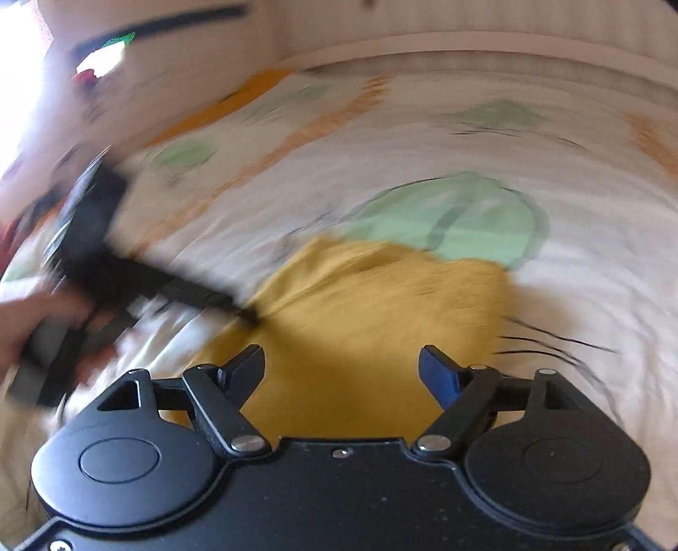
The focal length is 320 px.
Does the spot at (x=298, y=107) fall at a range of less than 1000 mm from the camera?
yes
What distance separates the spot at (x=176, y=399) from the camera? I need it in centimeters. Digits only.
8.2
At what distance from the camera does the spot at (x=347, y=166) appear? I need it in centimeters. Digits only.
49.1
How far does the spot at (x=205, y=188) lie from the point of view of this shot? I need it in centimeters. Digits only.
57.4
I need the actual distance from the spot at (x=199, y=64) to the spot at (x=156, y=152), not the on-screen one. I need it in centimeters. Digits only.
48.1
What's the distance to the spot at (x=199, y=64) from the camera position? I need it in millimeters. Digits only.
814
